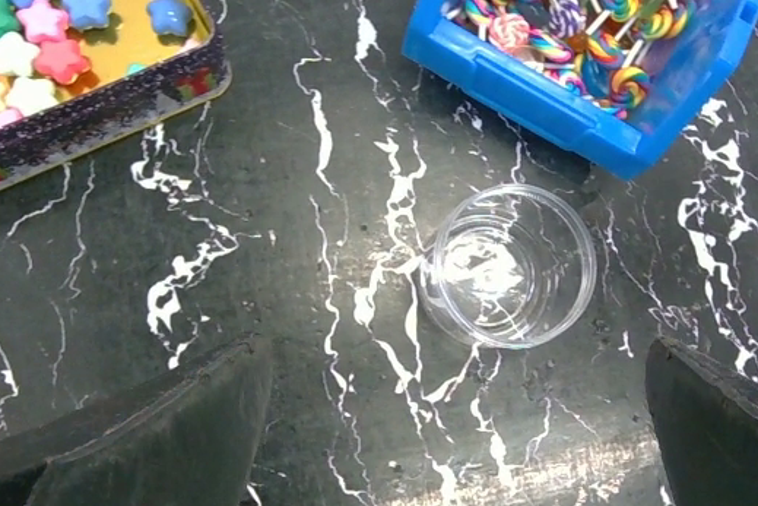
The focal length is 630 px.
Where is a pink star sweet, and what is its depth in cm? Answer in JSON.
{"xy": [46, 21], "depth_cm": 32.4}
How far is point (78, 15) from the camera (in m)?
0.33
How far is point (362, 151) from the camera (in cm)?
37.0
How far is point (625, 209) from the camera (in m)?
0.40
